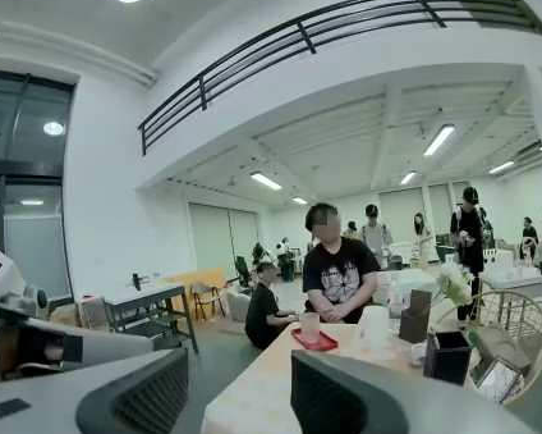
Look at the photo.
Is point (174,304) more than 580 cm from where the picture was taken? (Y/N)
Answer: N
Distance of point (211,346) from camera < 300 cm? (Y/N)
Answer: Y
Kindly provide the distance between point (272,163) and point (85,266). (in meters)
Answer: Estimated: 3.59 m.
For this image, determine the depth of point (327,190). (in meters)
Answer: The camera is 5.56 m from point (327,190).
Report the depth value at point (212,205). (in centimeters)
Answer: It's about 459 cm away.
